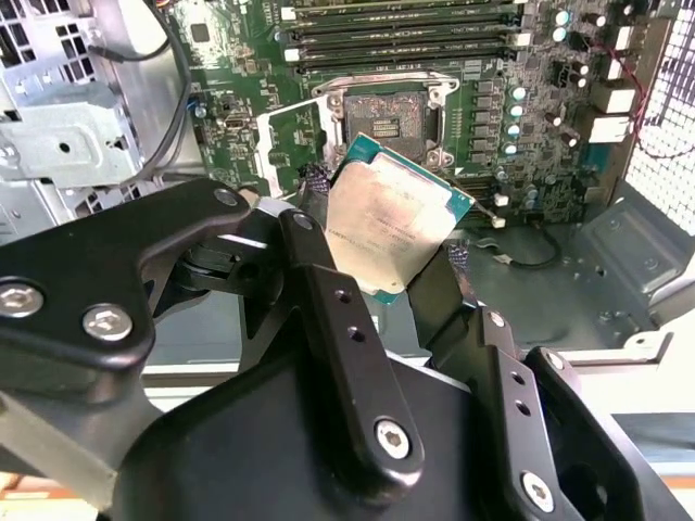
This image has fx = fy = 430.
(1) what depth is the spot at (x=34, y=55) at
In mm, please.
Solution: 249 mm or so.
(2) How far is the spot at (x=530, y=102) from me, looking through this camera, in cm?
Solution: 30.4 cm, roughly.
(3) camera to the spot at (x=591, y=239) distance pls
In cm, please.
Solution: The depth is 29.8 cm.
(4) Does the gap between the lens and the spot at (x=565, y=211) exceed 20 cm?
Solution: Yes
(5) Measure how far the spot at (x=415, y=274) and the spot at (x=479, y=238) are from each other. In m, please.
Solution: roughly 0.221 m
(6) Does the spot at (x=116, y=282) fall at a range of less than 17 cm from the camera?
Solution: Yes
